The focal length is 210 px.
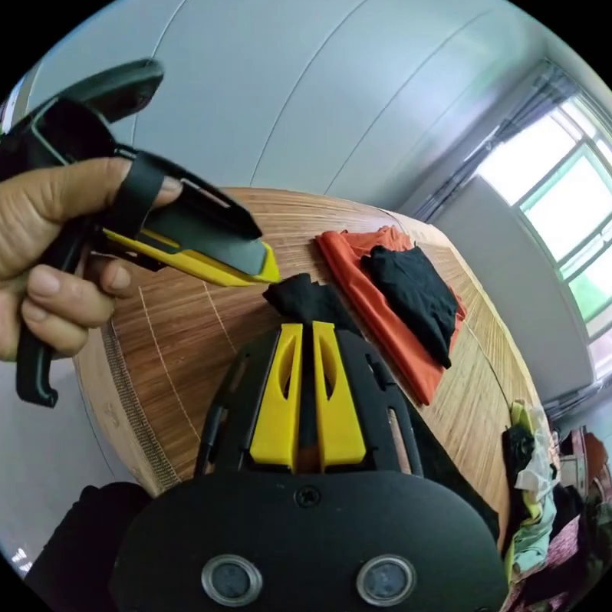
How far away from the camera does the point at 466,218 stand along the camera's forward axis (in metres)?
1.63

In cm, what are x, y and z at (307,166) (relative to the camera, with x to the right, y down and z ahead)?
(0.4, -82.4, 113.2)

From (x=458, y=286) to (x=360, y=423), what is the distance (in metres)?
0.94

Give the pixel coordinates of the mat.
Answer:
(189, 329)

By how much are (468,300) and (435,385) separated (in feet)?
2.22

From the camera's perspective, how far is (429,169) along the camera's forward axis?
5.433 feet

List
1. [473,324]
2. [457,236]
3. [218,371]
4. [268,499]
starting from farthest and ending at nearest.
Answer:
1. [457,236]
2. [473,324]
3. [218,371]
4. [268,499]

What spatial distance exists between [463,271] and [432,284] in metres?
0.78

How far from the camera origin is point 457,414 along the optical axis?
330mm

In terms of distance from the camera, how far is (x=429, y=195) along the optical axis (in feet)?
5.85

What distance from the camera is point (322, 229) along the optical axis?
0.44 meters

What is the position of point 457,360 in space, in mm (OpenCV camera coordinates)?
(377, 123, 438)

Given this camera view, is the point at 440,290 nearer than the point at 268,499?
No

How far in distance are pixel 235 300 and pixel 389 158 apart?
168.6 centimetres

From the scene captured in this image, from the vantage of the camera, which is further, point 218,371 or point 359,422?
point 218,371

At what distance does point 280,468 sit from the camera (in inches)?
2.09

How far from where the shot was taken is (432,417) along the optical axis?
0.960 feet

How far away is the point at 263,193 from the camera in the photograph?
0.41 metres
